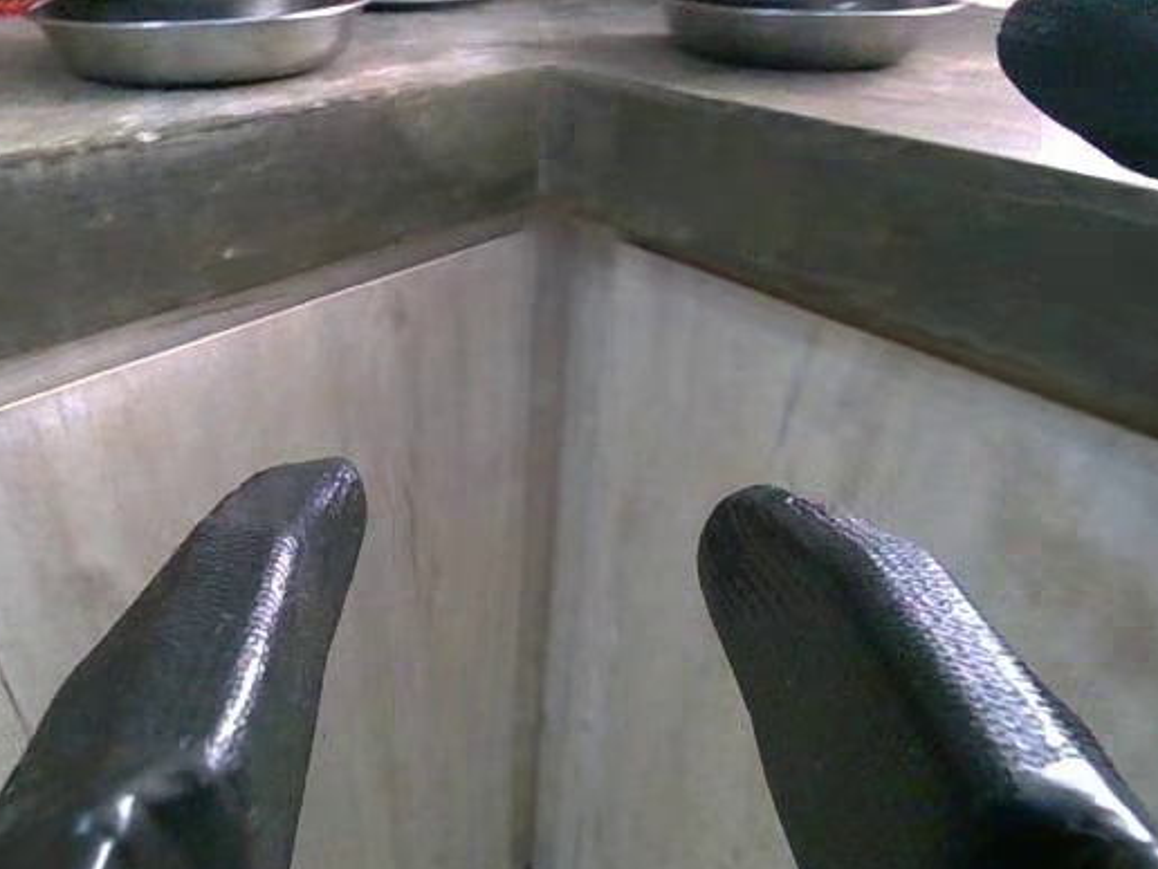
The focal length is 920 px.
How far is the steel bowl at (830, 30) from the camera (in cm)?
47.1
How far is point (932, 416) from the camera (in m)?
0.42
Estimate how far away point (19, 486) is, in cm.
38.7
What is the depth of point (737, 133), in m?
0.42
